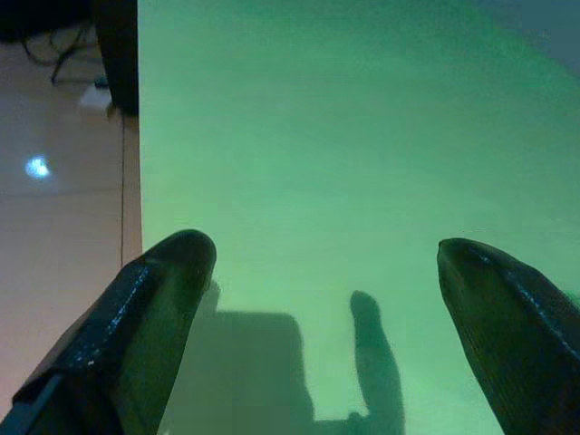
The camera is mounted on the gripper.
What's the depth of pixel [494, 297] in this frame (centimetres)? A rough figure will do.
Maybe 8 cm.

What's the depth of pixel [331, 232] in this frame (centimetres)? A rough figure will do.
Maybe 19 cm.

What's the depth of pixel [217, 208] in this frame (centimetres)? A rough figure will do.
Maybe 19 cm.

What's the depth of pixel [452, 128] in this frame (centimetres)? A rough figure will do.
Maybe 29 cm.

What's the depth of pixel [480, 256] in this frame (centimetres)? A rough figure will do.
Maybe 8 cm.

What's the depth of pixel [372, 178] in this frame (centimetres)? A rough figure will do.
Maybe 23 cm.

